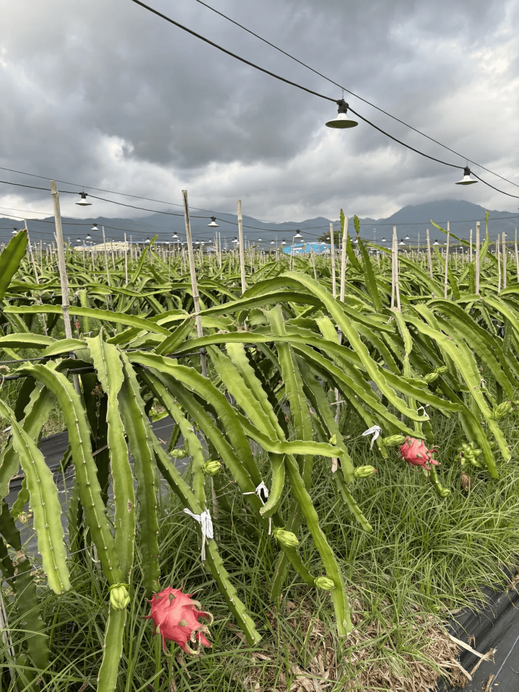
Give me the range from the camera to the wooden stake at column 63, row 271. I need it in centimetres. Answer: 230 cm
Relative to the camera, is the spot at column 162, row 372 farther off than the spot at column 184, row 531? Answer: nope
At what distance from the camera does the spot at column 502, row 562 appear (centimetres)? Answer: 333 cm
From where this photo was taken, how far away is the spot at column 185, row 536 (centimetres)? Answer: 297 cm
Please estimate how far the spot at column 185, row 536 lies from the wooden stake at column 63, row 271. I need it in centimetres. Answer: 160 cm
